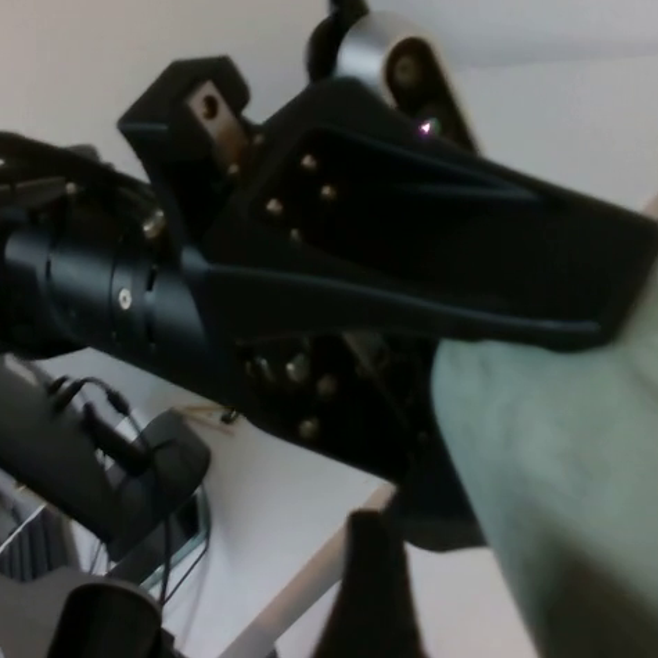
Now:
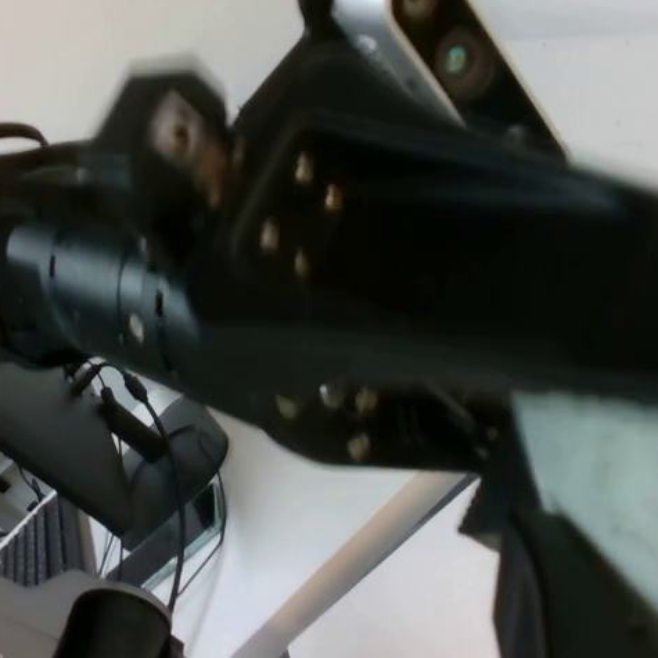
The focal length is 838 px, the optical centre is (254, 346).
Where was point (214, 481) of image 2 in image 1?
[197, 491]
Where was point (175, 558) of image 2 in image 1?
[161, 567]
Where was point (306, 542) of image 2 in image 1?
[290, 543]
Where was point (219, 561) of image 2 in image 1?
[205, 567]
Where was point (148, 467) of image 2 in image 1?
[132, 481]
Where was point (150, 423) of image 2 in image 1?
[133, 437]
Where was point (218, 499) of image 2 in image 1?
[201, 508]
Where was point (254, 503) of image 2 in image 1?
[238, 510]
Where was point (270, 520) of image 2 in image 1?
[255, 524]
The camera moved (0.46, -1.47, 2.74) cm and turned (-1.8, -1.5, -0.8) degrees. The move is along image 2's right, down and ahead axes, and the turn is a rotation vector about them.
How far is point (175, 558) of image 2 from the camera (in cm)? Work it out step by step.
Same point in image 1: (161, 567)
Lens distortion: small
Without the rotation = (161, 567) rotated by (1.8, 1.5, 0.8) degrees = (181, 537)
Disparity in y = 537 - 558 = -21 px
Pixels from centre = 537 - 346 = 191 px
Depth = (focal length * move down - pixels from centre * move ahead) / disparity = (838 * (-1.47) - 191 * 2.74) / (-21) = (-1231.86 - 523.34) / (-21) = -1755.2 / (-21) = 83.6 cm
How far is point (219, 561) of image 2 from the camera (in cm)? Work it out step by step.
Same point in image 1: (205, 567)
Lens distortion: small
Without the rotation = (205, 567) rotated by (1.8, 1.5, 0.8) degrees = (224, 538)
Disparity in y = 538 - 561 = -23 px
Pixels from centre = 538 - 346 = 192 px
Depth = (focal length * move down - pixels from centre * move ahead) / disparity = (838 * (-1.47) - 192 * 2.74) / (-23) = (-1231.86 - 526.08) / (-23) = -1757.94 / (-23) = 76.4 cm
